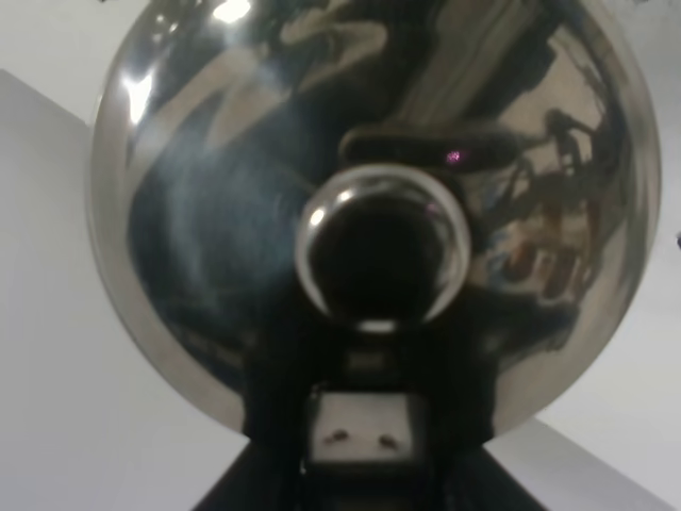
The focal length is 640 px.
Less than 21 cm from the camera: is that where the point at x=168, y=484 is? Write 1 for yes and 0 for no.

0

